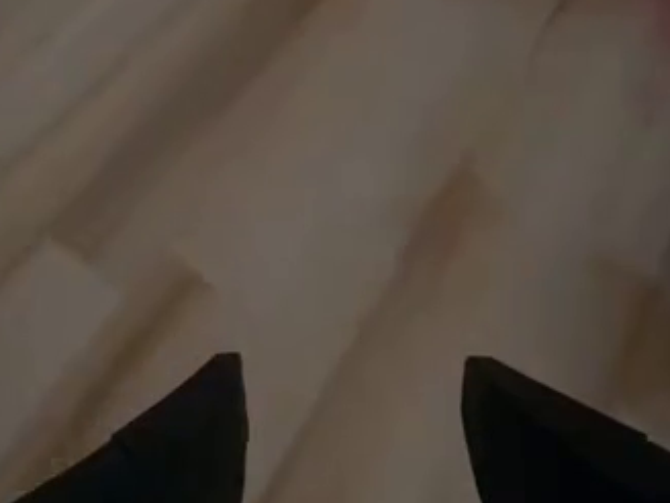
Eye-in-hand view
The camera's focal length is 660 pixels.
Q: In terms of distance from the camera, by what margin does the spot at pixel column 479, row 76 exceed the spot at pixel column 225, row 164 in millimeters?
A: by 77 millimeters
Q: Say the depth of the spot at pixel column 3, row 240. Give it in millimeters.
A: It's about 260 millimeters away.
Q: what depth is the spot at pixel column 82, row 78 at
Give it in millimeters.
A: The camera is 296 millimeters from the spot at pixel column 82, row 78.
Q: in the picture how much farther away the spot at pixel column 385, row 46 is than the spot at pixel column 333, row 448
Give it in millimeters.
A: Close to 85 millimeters.
